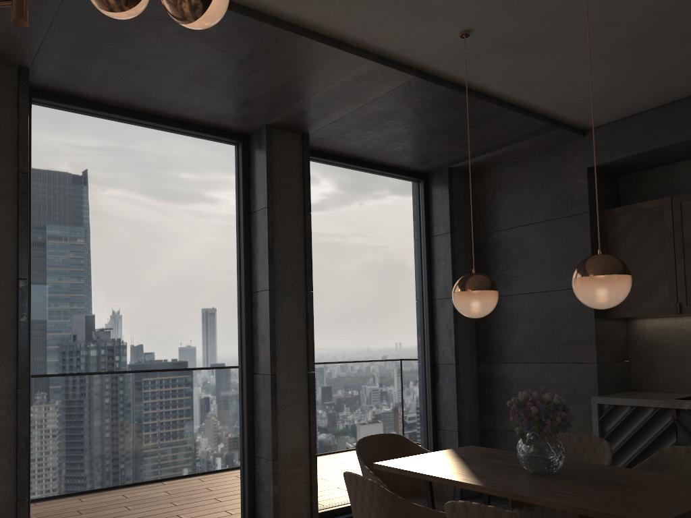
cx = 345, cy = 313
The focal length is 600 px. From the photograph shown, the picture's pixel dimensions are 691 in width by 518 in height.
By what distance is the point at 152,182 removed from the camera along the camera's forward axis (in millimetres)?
4069

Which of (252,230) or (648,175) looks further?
(648,175)

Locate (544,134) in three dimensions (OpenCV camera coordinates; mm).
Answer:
(1559, -1405, 4675)

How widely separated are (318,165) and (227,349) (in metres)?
1.73

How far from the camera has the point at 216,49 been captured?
3225mm

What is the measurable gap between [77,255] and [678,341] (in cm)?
440

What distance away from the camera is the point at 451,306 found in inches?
213

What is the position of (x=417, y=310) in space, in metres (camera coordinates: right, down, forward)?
(0.67, -0.03, 5.53)

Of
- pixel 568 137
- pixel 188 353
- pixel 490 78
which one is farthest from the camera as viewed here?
pixel 568 137

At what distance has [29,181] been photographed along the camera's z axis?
357cm

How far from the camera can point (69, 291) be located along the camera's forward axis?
3706mm

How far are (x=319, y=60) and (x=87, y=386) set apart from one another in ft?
7.96

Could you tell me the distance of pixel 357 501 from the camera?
2566mm

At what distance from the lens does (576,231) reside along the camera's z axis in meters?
4.80

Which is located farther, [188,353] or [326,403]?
[326,403]

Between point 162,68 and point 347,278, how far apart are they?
2240mm

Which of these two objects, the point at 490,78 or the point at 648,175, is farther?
the point at 648,175

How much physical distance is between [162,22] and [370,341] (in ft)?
9.84

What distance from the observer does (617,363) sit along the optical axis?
4827 millimetres

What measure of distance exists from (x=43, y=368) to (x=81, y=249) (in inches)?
30.3

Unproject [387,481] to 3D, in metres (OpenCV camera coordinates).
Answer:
(0.26, 1.03, 3.65)

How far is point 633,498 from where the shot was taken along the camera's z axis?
2285 millimetres

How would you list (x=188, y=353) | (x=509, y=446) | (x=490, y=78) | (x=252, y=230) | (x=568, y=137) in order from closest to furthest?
1. (x=490, y=78)
2. (x=188, y=353)
3. (x=252, y=230)
4. (x=568, y=137)
5. (x=509, y=446)
